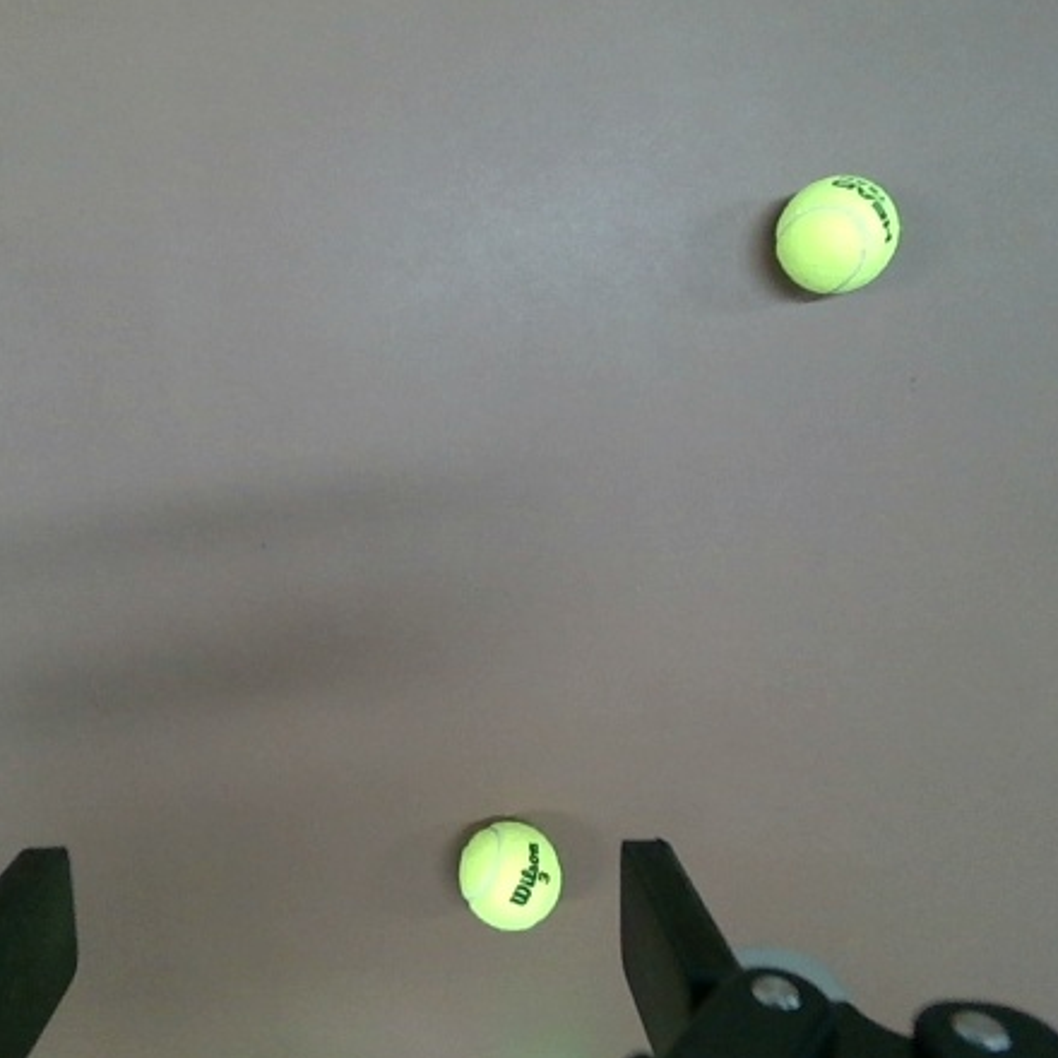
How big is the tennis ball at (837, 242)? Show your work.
True size ≈ 6.5 cm
Opposite edges: (837, 176), (837, 292)
Apparent size = 292 - 176 = 116 px
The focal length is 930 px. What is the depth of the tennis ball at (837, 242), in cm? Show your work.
Depth = focal length · true size / apparent size = 930 · 6.5 / 116 = 52.1 cm
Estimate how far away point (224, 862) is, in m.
0.661
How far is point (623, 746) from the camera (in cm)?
64.2
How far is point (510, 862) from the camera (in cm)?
60.6
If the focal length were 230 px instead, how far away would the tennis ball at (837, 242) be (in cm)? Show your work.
Depth = focal length · true size / apparent size = 230 · 6.5 / 116 = 12.9 cm
